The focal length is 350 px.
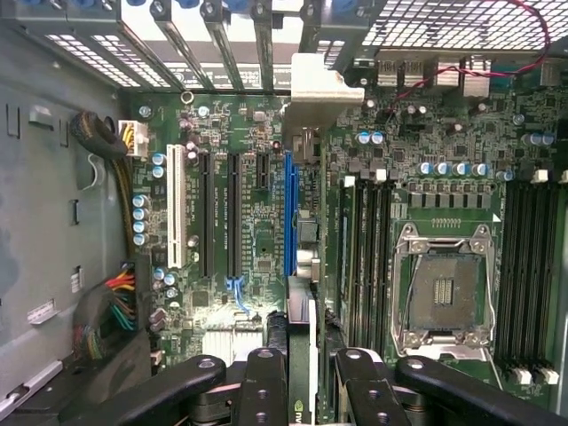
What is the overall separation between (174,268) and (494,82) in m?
0.266

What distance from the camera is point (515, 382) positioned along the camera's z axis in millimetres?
257

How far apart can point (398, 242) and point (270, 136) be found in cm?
12.2

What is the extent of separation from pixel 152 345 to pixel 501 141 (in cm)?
29.8

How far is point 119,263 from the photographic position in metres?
0.247

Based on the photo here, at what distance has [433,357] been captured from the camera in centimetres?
25.5

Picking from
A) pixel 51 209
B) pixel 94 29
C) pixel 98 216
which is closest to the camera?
pixel 94 29

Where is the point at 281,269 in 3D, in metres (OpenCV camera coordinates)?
(-0.001, 0.039, 0.260)

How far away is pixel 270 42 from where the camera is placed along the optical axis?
6.33 inches

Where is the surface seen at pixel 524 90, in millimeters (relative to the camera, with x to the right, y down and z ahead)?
(173, -91, 249)

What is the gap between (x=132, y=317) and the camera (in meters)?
0.234

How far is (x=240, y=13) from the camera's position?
0.141 meters

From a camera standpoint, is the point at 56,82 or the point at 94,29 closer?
the point at 94,29

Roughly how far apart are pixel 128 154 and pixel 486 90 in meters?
0.236

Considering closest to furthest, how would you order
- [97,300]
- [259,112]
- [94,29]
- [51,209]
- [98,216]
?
[94,29] → [51,209] → [97,300] → [98,216] → [259,112]

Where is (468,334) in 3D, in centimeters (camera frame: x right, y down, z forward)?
(14.0, 8.8, 26.2)

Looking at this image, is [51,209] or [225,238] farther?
[225,238]

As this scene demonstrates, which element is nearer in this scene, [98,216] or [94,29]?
[94,29]

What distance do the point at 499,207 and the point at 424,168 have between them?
68 mm

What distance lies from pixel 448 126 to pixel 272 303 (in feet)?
0.603

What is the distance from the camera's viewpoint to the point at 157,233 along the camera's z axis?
0.255m

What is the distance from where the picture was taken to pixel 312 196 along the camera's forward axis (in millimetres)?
255

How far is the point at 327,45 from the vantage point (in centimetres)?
16.1
